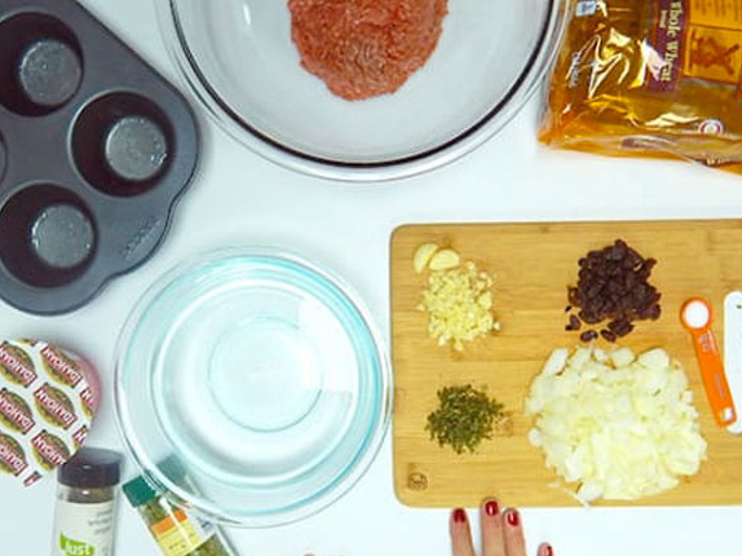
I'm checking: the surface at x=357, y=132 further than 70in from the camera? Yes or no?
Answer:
No
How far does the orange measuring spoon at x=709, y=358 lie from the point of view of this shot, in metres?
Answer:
1.310m
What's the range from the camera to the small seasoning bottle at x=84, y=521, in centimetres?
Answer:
128.8cm
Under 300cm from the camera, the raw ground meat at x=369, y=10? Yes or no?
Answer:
Yes
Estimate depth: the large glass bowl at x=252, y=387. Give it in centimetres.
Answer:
133.4cm
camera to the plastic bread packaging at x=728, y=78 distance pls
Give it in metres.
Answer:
1.184m
